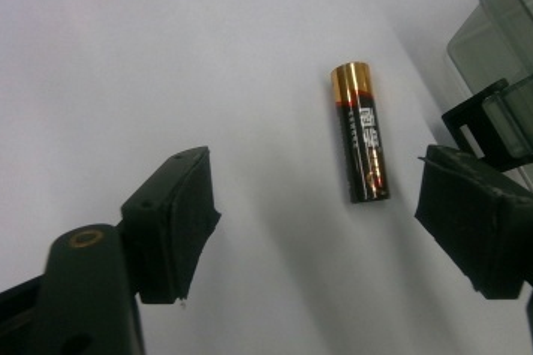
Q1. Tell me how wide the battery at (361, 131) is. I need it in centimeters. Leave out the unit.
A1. 1.2

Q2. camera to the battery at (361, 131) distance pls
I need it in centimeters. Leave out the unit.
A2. 11.2

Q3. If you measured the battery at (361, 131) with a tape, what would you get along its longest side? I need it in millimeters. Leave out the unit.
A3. 50

